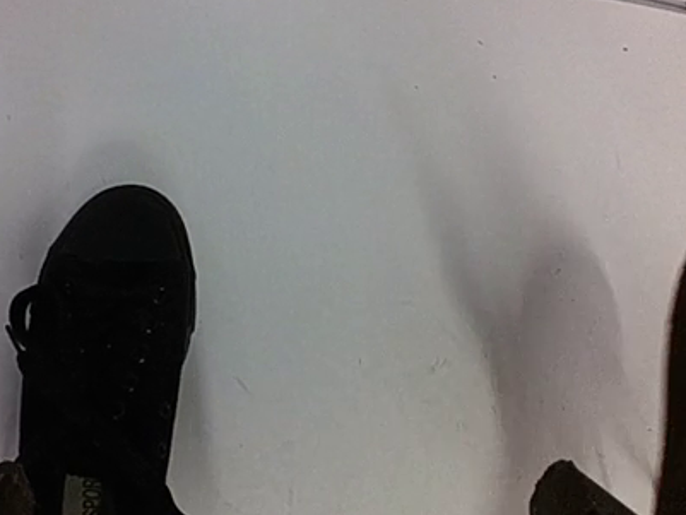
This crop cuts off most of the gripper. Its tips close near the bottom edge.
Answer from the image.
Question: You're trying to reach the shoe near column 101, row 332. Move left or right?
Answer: To reach the shoe near column 101, row 332, the hand has to go left.

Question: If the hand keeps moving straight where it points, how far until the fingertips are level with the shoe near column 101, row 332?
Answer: The forward distance from the fingertips along the gripper's pointing direction to the shoe near column 101, row 332 is 15.5cm.

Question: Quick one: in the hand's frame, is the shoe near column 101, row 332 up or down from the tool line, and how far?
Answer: The up/down offset of the shoe near column 101, row 332 from the tool axis, in the gripper frame, is 8.7cm down.

